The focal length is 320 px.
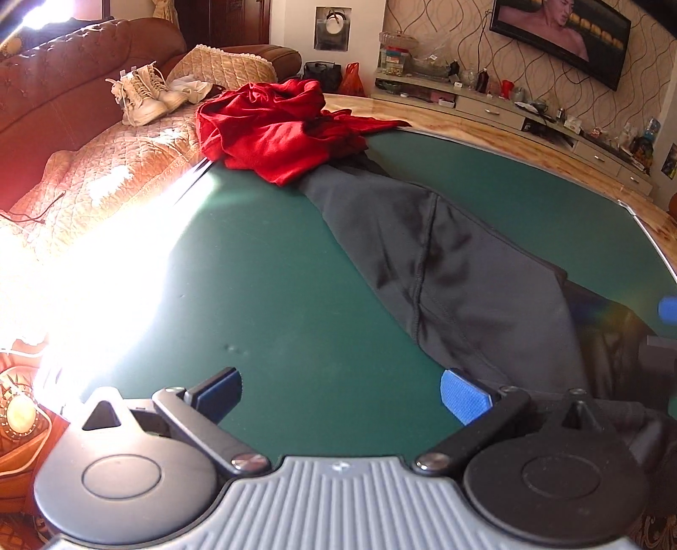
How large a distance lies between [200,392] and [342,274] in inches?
6.29

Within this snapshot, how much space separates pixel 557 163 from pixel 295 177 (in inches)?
24.46

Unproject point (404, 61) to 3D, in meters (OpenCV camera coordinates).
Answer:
(0.361, -1.358, 1.453)

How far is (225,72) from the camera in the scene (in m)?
0.903

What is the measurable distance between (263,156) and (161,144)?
52.2 centimetres

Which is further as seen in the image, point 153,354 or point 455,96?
point 455,96

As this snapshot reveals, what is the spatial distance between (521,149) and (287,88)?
0.523m

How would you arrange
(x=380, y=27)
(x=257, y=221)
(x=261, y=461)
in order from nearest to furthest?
1. (x=261, y=461)
2. (x=257, y=221)
3. (x=380, y=27)

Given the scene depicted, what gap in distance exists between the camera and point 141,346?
0.610 feet

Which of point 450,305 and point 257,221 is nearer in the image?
point 450,305

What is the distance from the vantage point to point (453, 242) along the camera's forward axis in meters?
0.274

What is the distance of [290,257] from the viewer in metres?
0.248

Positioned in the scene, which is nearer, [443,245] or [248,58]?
[443,245]

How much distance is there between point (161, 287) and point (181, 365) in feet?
0.247

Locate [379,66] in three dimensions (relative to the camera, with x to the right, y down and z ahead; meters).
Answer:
(0.228, -1.385, 1.551)

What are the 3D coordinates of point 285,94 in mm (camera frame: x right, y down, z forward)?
(-72, -253, 340)

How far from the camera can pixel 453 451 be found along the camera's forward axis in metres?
0.064

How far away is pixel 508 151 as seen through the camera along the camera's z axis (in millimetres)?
533

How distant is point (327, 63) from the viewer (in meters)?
1.557

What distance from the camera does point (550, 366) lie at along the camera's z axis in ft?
0.625

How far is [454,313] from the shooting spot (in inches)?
8.77

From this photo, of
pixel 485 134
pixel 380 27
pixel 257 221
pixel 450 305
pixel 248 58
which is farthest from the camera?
pixel 380 27

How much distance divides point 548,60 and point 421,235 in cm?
226.5
